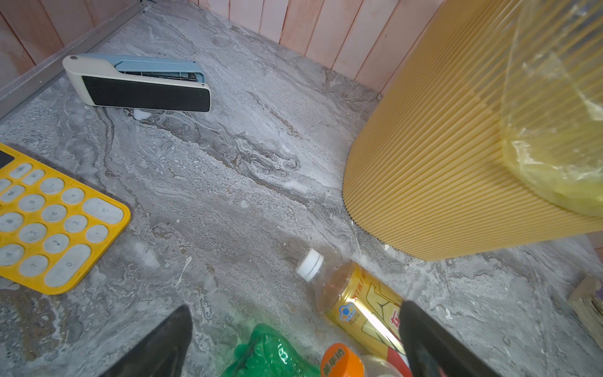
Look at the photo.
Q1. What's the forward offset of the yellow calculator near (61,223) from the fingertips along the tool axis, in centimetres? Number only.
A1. 10.4

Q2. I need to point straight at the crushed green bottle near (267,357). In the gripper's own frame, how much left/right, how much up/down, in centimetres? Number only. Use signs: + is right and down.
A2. [-2.2, 9.7]

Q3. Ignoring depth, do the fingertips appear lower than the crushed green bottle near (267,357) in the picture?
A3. no

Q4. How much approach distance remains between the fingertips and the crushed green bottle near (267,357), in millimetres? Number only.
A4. 35

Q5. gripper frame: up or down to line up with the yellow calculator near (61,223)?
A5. down

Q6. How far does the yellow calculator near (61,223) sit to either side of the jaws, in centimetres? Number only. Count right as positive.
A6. -21.4

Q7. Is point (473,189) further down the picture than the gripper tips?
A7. no

